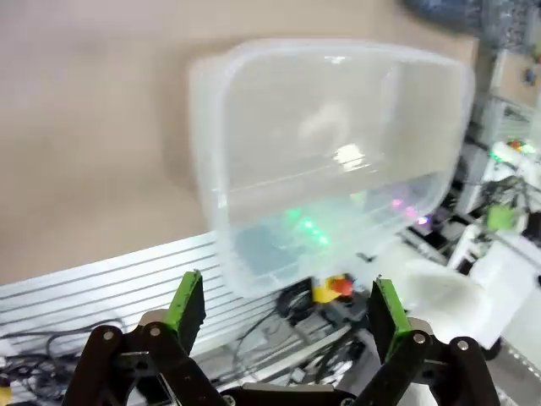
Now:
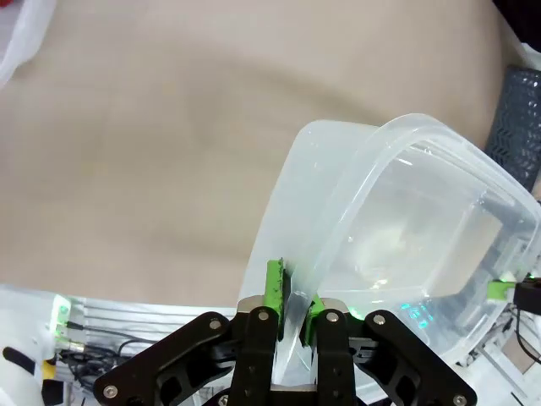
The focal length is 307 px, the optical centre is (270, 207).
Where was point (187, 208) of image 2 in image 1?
out of view
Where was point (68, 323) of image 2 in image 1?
out of view
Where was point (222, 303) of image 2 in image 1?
[54, 266]
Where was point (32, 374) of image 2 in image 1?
out of view
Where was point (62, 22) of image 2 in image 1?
out of view
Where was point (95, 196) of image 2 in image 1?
out of view
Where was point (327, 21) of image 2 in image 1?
out of view
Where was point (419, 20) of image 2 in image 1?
out of view
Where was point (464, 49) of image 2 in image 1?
out of view
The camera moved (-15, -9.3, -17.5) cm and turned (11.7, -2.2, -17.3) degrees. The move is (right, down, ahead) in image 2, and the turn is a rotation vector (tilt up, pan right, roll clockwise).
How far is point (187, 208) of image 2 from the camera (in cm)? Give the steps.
In image 1: out of view, so can't triangulate
Estimated depth ≈ 32.9 cm
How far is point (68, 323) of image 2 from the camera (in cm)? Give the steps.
In image 1: out of view, so can't triangulate
Estimated depth ≈ 45.8 cm
